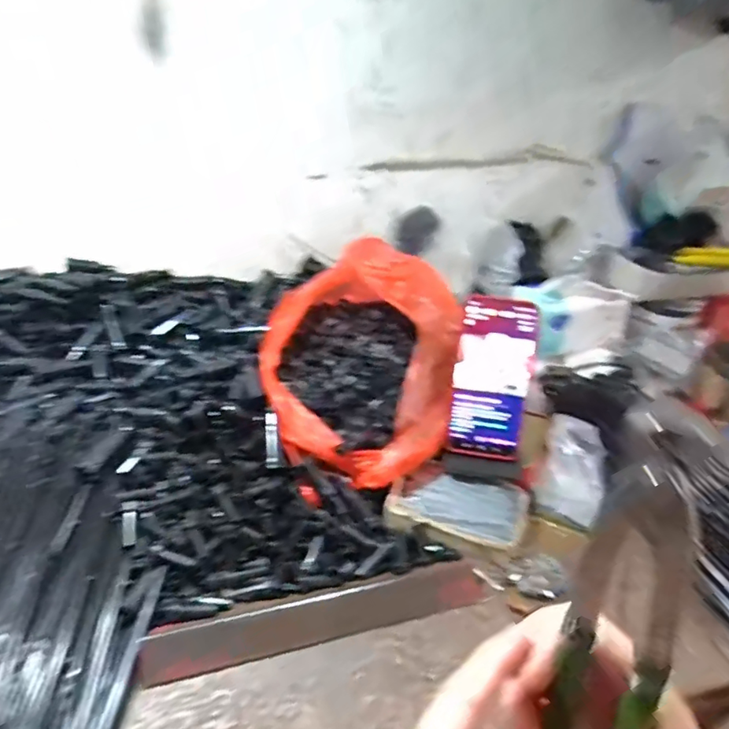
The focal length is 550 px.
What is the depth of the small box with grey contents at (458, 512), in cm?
55.8
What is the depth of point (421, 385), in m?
0.536
